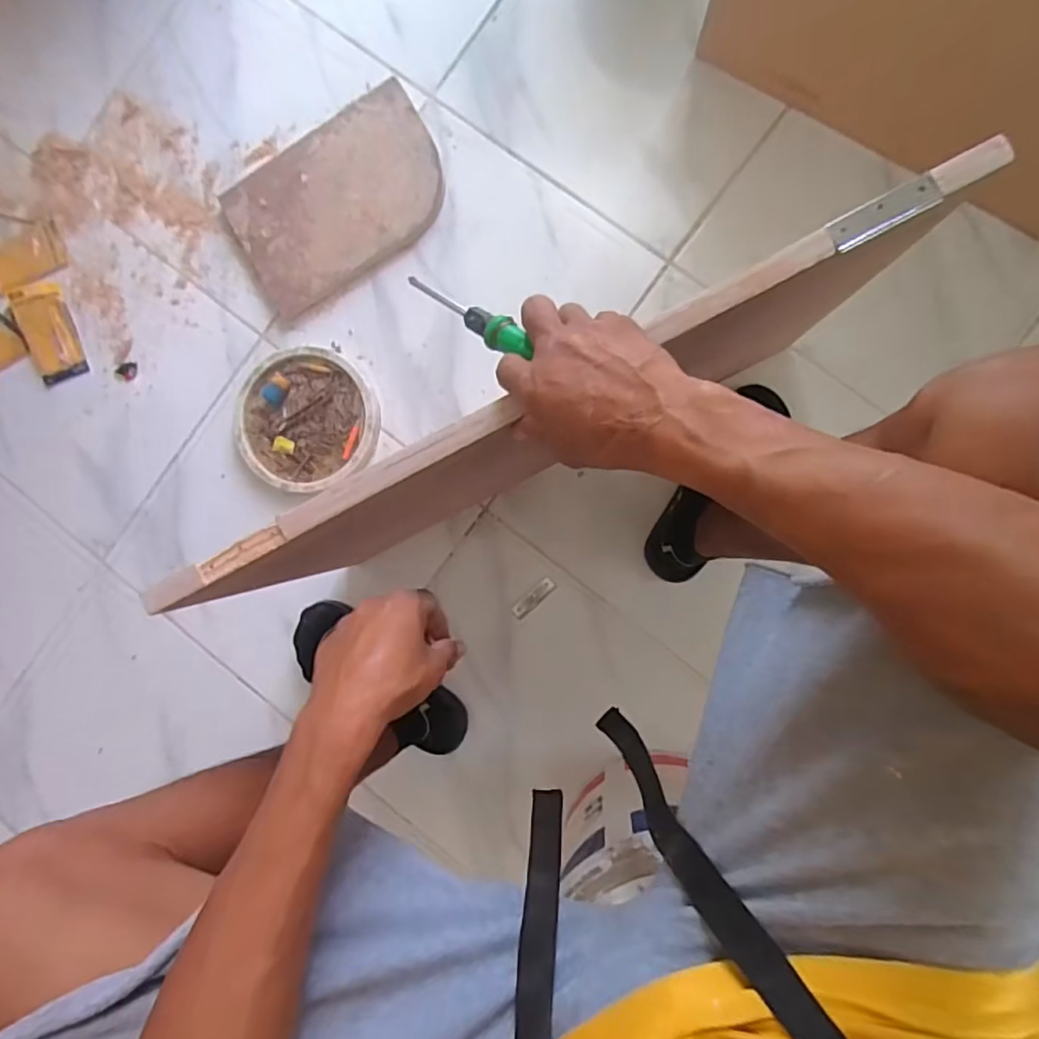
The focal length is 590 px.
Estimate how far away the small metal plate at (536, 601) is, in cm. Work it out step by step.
Edge pixels: (514, 616), (553, 581)
Physical size ≈ 6.9 cm
Size in pixels = √((553 - 514)² + (616 - 581)²) = 52 px
Depth = focal length · physical size / size in pixels = 590 · 6.9 / 52 = 78.3 cm
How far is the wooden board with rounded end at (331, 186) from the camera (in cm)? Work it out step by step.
Edge pixels: (246, 265), (433, 139)
Physical size ≈ 29.7 cm
Size in pixels = √((433 - 246)² + (265 - 139)²) = 225 px
Depth = focal length · physical size / size in pixels = 590 · 29.7 / 225 = 77.9 cm
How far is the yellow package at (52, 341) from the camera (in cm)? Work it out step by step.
Edge pixels: (27, 286), (66, 380)
Physical size ≈ 14.2 cm
Size in pixels = √((66 - 27)² + (380 - 286)²) = 102 px
Depth = focal length · physical size / size in pixels = 590 · 14.2 / 102 = 82.1 cm
